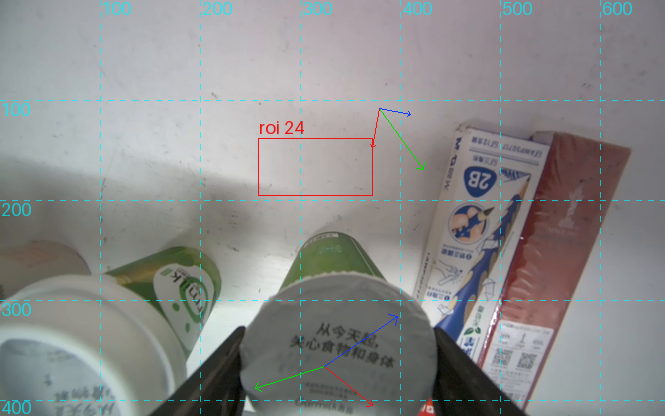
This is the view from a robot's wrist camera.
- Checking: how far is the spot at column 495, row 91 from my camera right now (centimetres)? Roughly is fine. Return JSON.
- {"value_cm": 14}
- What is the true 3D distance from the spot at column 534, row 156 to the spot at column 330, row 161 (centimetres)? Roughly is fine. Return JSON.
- {"value_cm": 11}
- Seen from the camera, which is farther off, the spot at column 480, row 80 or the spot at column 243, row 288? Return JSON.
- {"value": "spot at column 243, row 288"}
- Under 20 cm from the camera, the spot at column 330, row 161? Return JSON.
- {"value": true}
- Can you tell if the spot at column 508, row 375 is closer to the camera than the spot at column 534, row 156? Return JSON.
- {"value": false}
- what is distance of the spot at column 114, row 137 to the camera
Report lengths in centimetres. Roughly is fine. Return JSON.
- {"value_cm": 13}
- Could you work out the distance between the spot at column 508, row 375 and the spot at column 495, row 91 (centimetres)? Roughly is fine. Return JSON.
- {"value_cm": 17}
